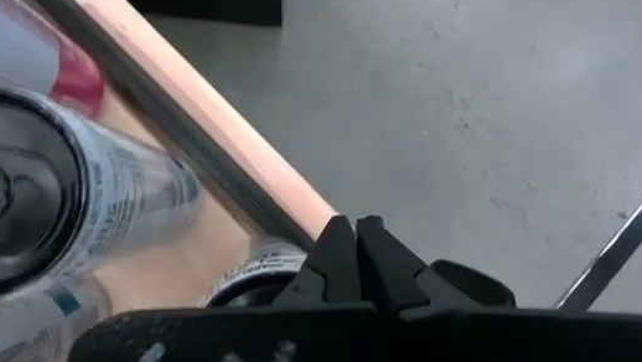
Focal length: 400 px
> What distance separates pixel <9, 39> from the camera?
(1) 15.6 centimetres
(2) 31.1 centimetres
(1)
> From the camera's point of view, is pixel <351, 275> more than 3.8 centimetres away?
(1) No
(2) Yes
(2)
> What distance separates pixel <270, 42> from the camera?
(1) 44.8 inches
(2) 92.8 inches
(1)
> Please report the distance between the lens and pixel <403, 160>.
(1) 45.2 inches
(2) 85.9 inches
(1)
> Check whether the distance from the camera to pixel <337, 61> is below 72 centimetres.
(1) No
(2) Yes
(1)
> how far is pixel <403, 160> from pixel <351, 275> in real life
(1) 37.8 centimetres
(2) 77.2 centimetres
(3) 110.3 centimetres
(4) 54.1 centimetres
(3)
